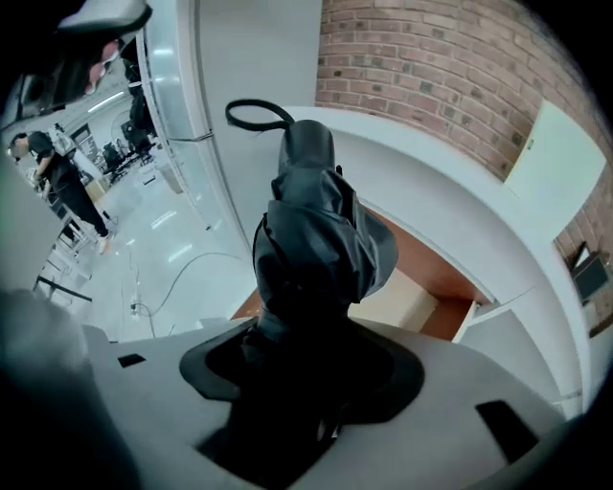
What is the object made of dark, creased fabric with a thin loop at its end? It is a folded umbrella.
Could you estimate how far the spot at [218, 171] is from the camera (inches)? 14.9
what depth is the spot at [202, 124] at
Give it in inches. 10.1
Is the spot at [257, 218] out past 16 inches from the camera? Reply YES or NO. YES
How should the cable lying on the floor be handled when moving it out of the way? It should be lifted gently and laid aside without pulling on its connections.
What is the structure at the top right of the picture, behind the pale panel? A brick wall
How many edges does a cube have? A cube has twelve edges.
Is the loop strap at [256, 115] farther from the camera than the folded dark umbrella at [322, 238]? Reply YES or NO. YES
